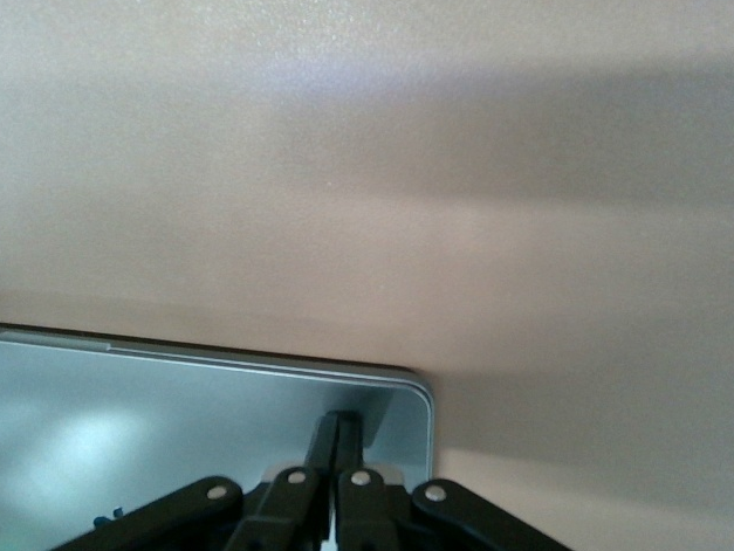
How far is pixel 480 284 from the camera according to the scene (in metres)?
0.142

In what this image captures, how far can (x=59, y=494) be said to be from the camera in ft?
0.741

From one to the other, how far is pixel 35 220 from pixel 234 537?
146 mm

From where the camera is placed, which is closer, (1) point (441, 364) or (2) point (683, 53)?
(2) point (683, 53)

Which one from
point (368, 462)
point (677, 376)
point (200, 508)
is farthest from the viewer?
point (368, 462)

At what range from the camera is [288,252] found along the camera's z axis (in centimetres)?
15.2

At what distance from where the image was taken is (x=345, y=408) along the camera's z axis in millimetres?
163

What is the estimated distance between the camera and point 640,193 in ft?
0.397

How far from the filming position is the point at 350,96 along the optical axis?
0.127 metres

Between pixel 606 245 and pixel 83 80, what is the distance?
0.547 feet

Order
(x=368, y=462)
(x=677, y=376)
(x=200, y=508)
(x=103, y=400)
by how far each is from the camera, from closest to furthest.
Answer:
(x=200, y=508)
(x=677, y=376)
(x=368, y=462)
(x=103, y=400)

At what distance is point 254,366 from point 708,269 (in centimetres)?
14.7

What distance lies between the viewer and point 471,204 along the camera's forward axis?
132 millimetres

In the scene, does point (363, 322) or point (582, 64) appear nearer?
point (582, 64)

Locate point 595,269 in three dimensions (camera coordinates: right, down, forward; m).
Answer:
(0.067, -0.002, 0.132)

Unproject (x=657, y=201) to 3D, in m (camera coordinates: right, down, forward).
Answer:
(0.079, -0.020, 0.121)

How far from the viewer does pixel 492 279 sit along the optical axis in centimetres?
14.0

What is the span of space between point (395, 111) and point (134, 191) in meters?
0.093

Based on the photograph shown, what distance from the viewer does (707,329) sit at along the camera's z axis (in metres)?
0.132

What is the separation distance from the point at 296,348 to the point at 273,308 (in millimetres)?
18

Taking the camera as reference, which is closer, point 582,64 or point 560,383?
point 582,64

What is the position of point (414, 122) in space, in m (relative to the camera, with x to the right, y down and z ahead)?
(0.013, -0.043, 0.126)

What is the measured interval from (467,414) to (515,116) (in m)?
0.103
